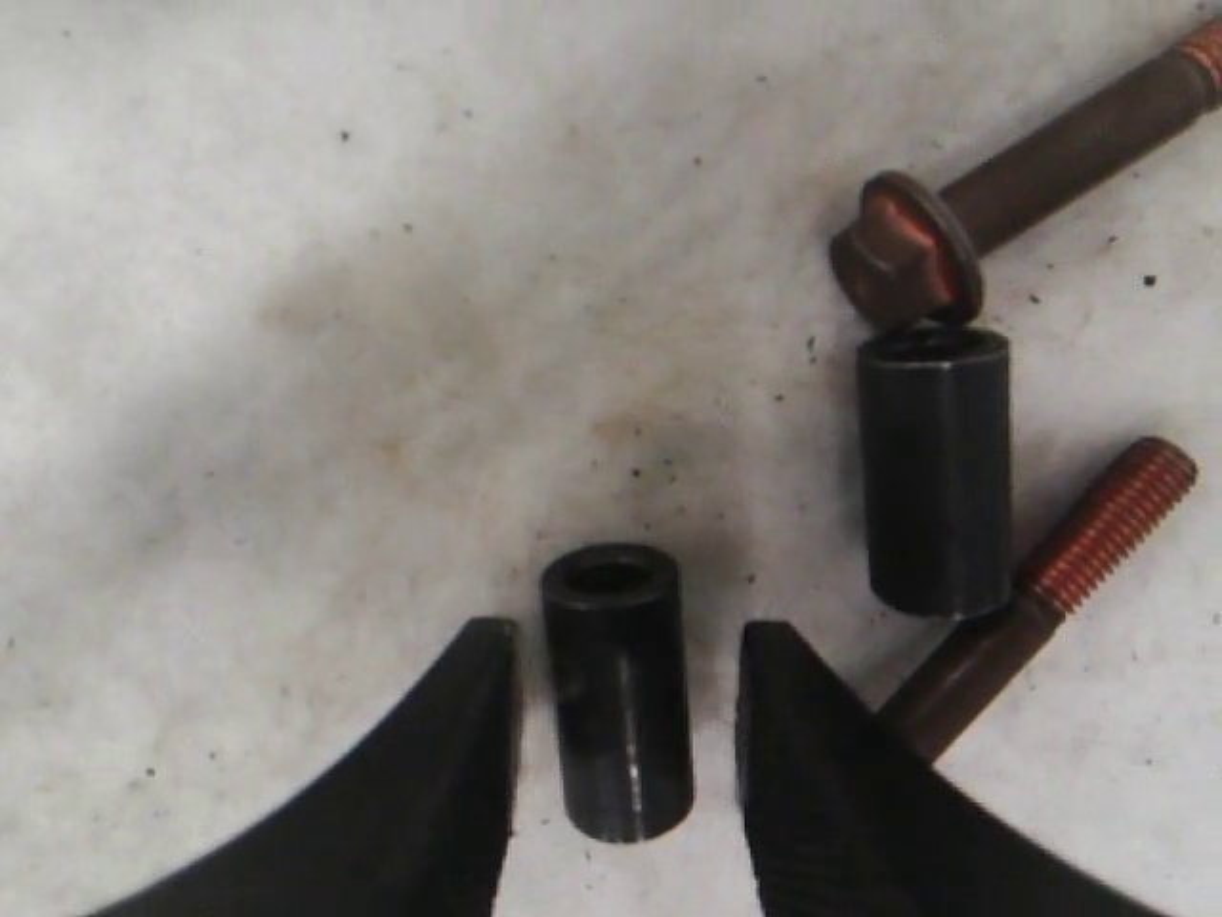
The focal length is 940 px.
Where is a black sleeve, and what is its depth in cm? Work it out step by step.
Pixel: (615, 734)
Edges: (607, 544), (627, 843)
Size in the image = sqrt((627 - 607)^2 + (843 - 544)^2) = 300 px
Actual size: about 3.7 cm
Depth = focal length * actual size / size in the image = 940 * 3.7 / 300 = 11.6 cm
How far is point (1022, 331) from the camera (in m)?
0.125
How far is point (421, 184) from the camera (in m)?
0.109
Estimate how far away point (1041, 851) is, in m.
0.070
